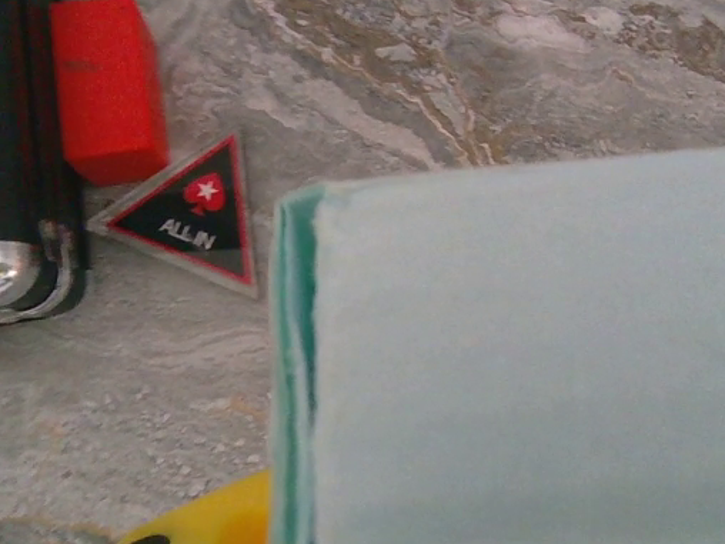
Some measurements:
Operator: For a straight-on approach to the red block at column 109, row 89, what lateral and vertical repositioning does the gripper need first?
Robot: 8.8 cm left / 4.4 cm up
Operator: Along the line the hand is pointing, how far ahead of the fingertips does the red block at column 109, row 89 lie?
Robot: 13.0 cm
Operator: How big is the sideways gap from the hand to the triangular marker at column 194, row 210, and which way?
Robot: 6.3 cm left
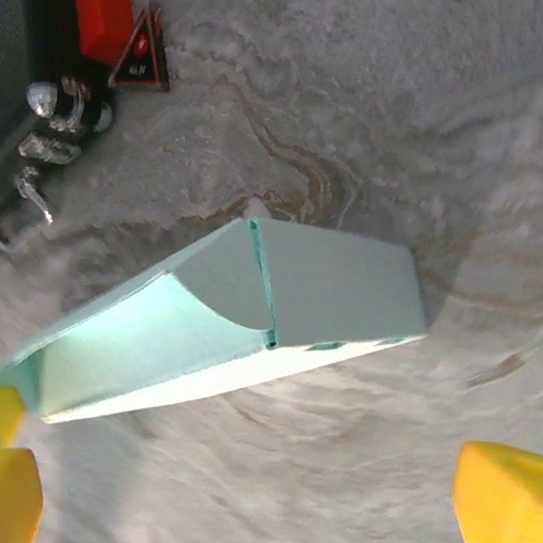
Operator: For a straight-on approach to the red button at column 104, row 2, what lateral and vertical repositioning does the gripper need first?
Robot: 9.9 cm left / 9.1 cm up
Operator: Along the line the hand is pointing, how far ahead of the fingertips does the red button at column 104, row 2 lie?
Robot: 35.3 cm
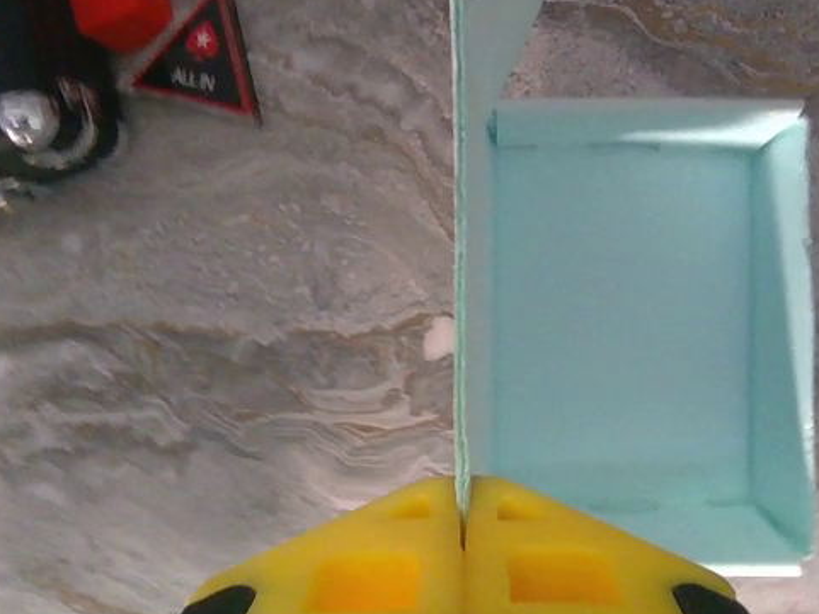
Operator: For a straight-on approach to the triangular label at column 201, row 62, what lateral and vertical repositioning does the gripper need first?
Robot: 11.2 cm left / 2.8 cm up
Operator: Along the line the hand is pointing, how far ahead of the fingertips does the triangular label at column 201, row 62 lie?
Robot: 22.7 cm
